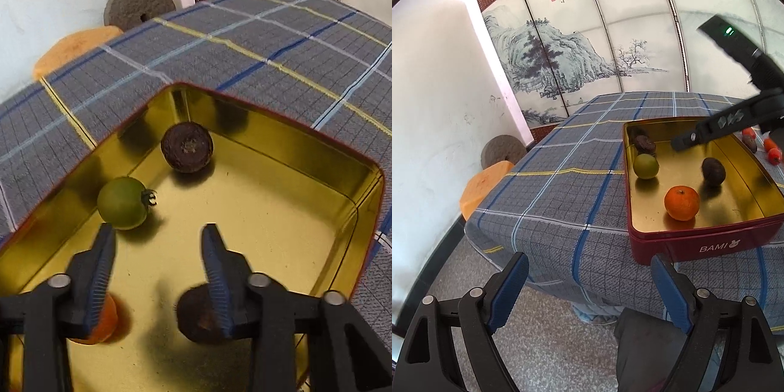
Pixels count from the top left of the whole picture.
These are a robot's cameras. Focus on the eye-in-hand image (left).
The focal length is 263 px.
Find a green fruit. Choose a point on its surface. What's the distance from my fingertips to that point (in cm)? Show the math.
Where the fingertips would meet: at (159, 236), depth ~ 12.9 cm
Green fruit: at (123, 201), depth ~ 16.8 cm
Ahead = object depth - fingertip depth = 16.8 - 12.9 = 3.9 cm
Right of the fingertips ~ -2.3 cm
Down from the fingertips ~ -1.2 cm
Straight-line distance = sqrt(ahead**2 + right**2 + down**2) = sqrt(3.9**2 + (-2.3)**2 + (-1.2)**2) = 4.7 cm
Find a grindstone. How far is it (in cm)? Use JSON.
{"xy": [137, 4], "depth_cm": 135.0}
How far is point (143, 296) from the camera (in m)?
0.157
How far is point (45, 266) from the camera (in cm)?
18.0
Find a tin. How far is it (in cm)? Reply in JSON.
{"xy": [300, 168], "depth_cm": 17.8}
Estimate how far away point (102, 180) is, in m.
0.194
